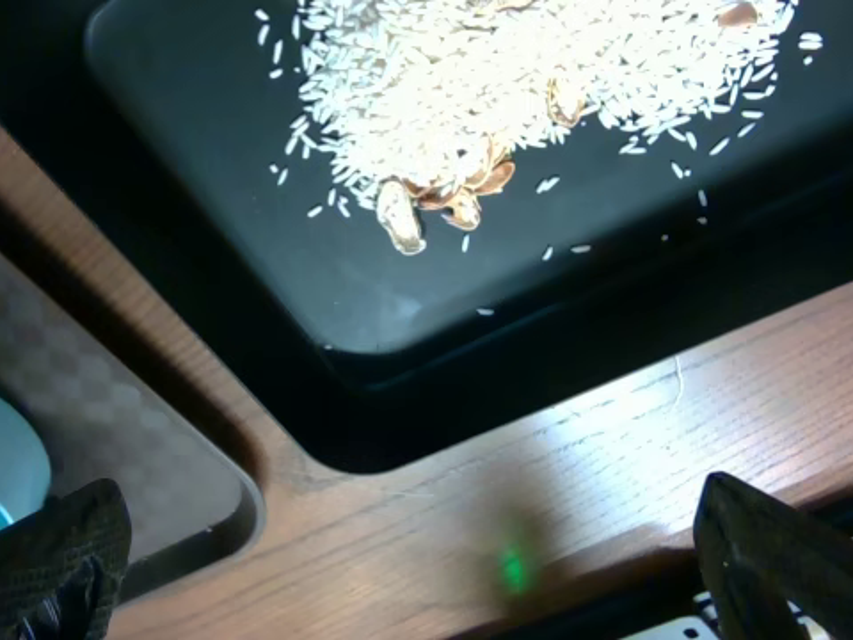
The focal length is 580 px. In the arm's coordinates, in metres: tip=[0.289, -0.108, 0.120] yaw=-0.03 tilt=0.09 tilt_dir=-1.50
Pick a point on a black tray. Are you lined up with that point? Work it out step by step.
Black tray: pixel (130, 95)
Going straight down, the gripper lands at: (399, 237)
Gap right in the picture ≈ -0.086 m
Gap up in the picture ≈ 0.047 m
Picture right, in the arm's axes = (cos(yaw), sin(yaw)) = (cos(-0.03), sin(-0.03)) = (1.000, -0.030)
Picture up, in the arm's axes = (-sin(yaw), cos(yaw)) = (0.030, 1.000)
Move = gap right × picture right + gap up × picture up = -0.086 × (1.000, -0.030) + 0.047 × (0.030, 1.000) = (-0.085, 0.050) m
New position = tip + move = (0.289, -0.108) + (-0.085, 0.050) = (0.204, -0.058) m
Distance to move = √((-0.085)² + 0.050²) = 0.099 m
Lined up (within 0.02 m)? 0.099 ≥ 0.02, so no
